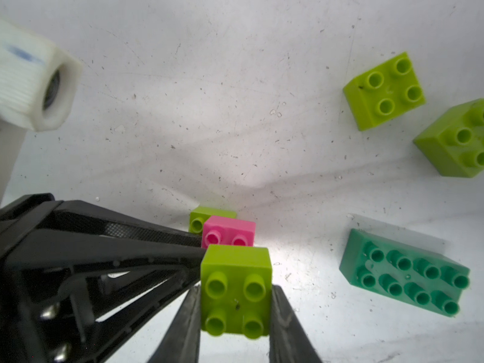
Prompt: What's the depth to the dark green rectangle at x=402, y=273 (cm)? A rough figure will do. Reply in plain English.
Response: The distance from the camera to the dark green rectangle at x=402, y=273 is 13 cm.

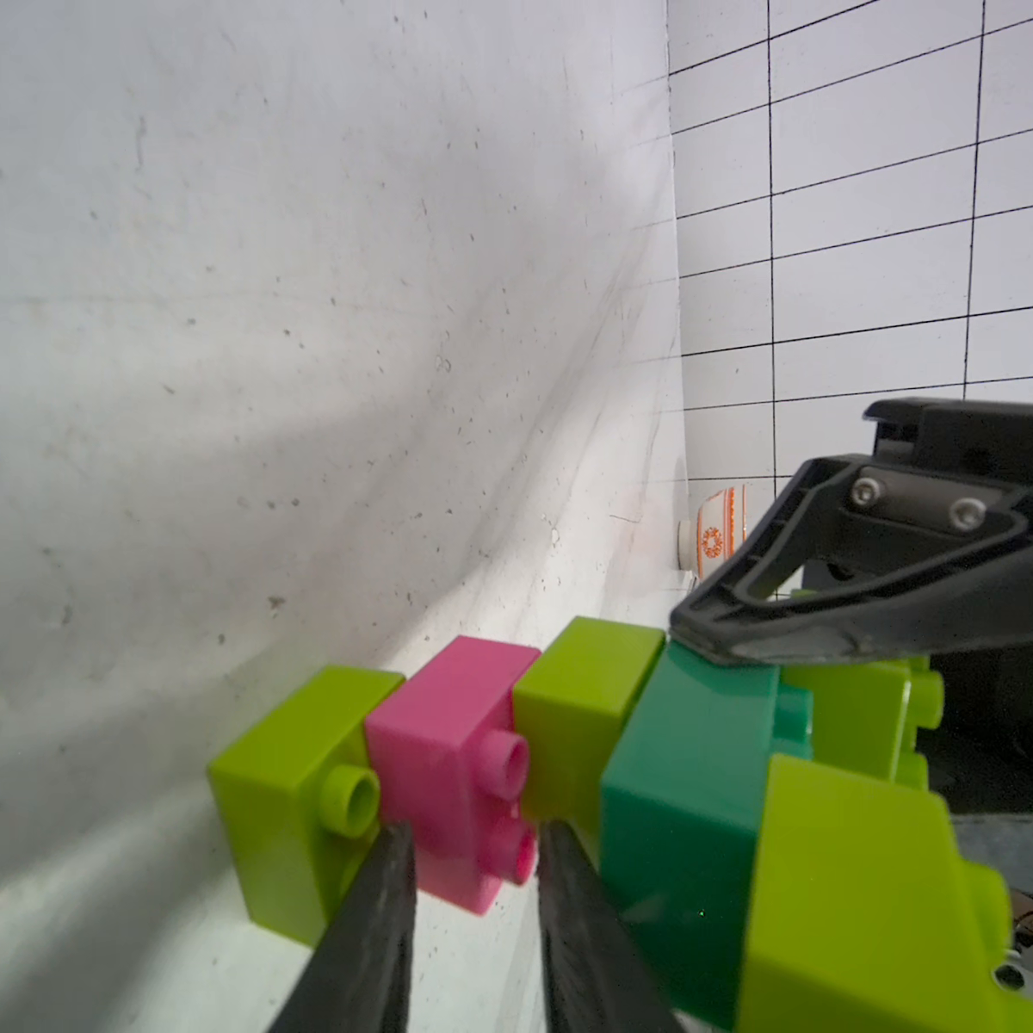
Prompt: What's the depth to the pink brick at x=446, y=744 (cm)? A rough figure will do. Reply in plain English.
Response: The distance from the camera to the pink brick at x=446, y=744 is 9 cm.

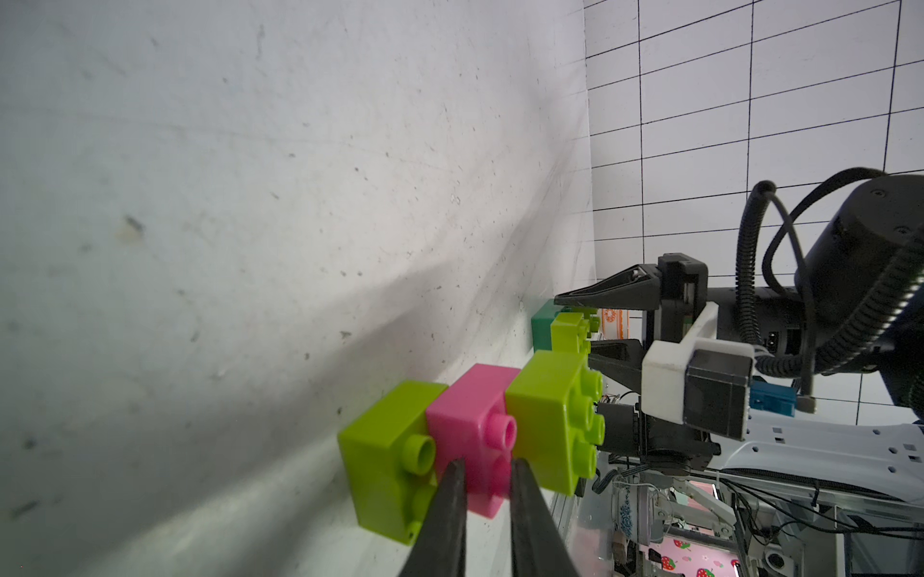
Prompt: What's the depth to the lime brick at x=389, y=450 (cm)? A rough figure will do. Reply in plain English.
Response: The distance from the camera to the lime brick at x=389, y=450 is 8 cm.

